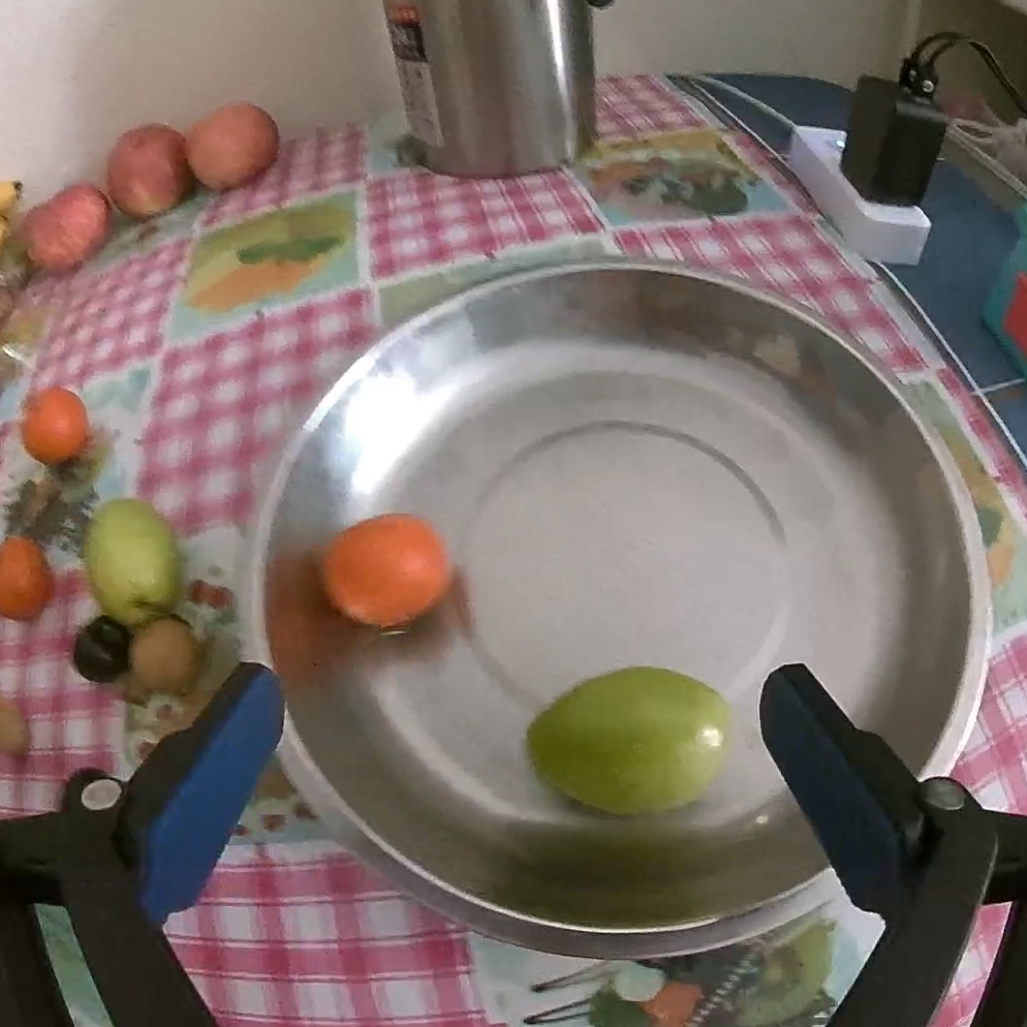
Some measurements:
Query: Quick one: the orange seen at (383, 569) wider than 0.73 inches?
Result: yes
Query: How does the steel plate seen at (652, 463) compare with the green mango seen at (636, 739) in distance from the camera? Answer farther or closer.
Result: farther
Query: Which vertical direction in the frame gets the steel plate seen at (652, 463) over to the green mango?
Result: down
Query: Compared to the steel plate seen at (652, 463), does the orange seen at (383, 569) lie to the left or the right in this wrist-camera image?
Result: left
Query: Given the orange seen at (383, 569), is the green mango left or right of it in the image?
Result: right
